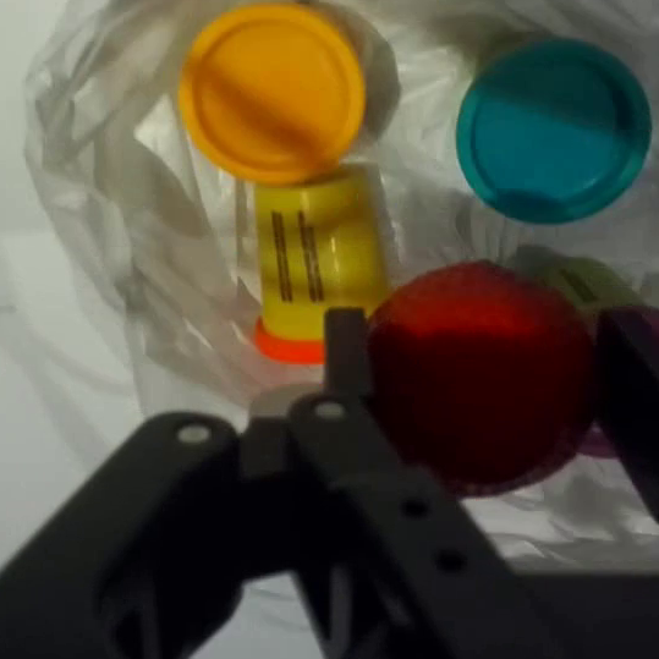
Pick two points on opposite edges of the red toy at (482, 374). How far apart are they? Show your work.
Physical size ~ 4.5 cm
Endpoints: (474, 263), (492, 492)
Size in pixels = sqrt((492 - 474)**2 + (492 - 263)**2) = 230 px
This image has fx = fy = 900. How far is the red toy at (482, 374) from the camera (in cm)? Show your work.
Distance = focal length * physical size / size in pixels = 900 * 4.5 / 230 = 17.6 cm
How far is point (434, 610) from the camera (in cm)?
8.0
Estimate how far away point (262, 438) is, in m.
0.127
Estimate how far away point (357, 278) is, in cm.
28.1
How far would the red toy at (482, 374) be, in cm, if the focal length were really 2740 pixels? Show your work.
Distance = focal length * physical size / size in pixels = 2740 * 4.5 / 230 = 53.6 cm
